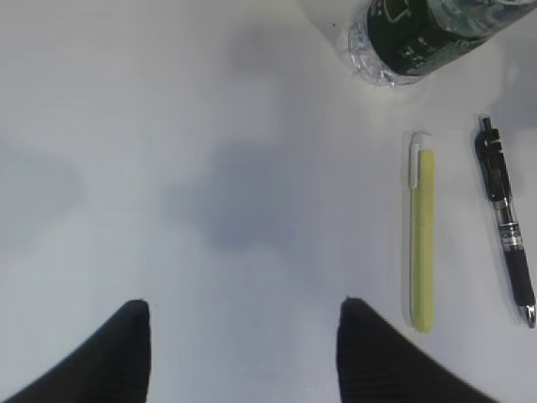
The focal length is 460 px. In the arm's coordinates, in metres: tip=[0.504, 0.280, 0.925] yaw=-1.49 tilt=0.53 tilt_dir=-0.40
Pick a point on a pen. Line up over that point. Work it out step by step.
Pen: pixel (490, 150)
Where the gripper would land: (171, 289)
Gap right in the image ≈ 0.217 m
Gap up in the image ≈ 0.095 m
Image right, in the arm's axes = (cos(yaw), sin(yaw)) = (cos(-1.49), sin(-1.49)) = (0.081, -0.997)
Image up, in the arm's axes = (-sin(yaw), cos(yaw)) = (0.997, 0.081)
Move = gap right × image right + gap up × image up = 0.217 × (0.081, -0.997) + 0.095 × (0.997, 0.081) = (0.112, -0.209) m
Goal = tip + move = (0.504, 0.280) + (0.112, -0.209) = (0.616, 0.071) m
Length of the move = √(0.112² + (-0.209)²) = 0.237 m
Lined up before the move (within 0.02 m)? 0.237 ≥ 0.02, so no
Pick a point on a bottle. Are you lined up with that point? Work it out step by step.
Bottle: pixel (400, 40)
Where the gripper would land: (171, 289)
Gap right in the image ≈ 0.120 m
Gap up in the image ≈ 0.142 m
Image right, in the arm's axes = (cos(yaw), sin(yaw)) = (cos(-1.49), sin(-1.49)) = (0.081, -0.997)
Image up, in the arm's axes = (-sin(yaw), cos(yaw)) = (0.997, 0.081)
Move = gap right × image right + gap up × image up = 0.120 × (0.081, -0.997) + 0.142 × (0.997, 0.081) = (0.151, -0.108) m
Goal = tip + move = (0.504, 0.280) + (0.151, -0.108) = (0.655, 0.172) m
Length of the move = √(0.151² + (-0.108)²) = 0.186 m
Lined up (within 0.02 m)? 0.186 ≥ 0.02, so no
